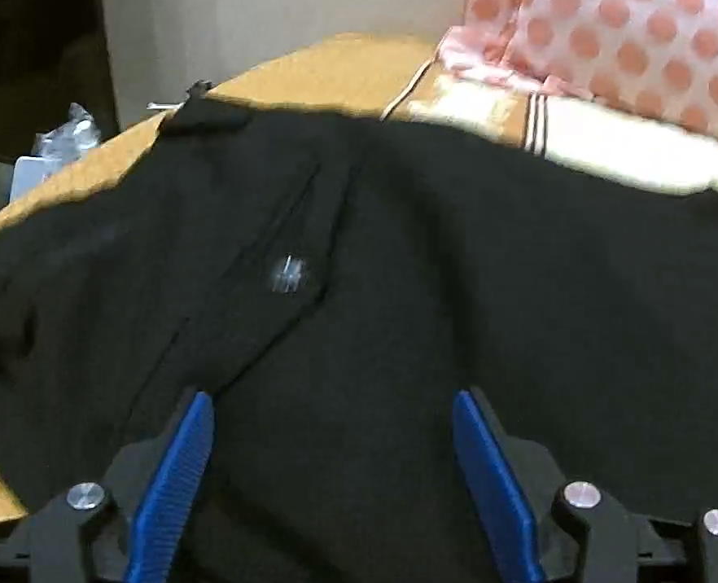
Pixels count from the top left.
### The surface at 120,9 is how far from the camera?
0.660 metres

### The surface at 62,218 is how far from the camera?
0.162 metres

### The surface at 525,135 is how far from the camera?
0.312 metres

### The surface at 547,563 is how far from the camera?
0.063 metres

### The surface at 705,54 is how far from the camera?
0.318 metres

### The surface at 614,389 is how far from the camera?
0.129 metres

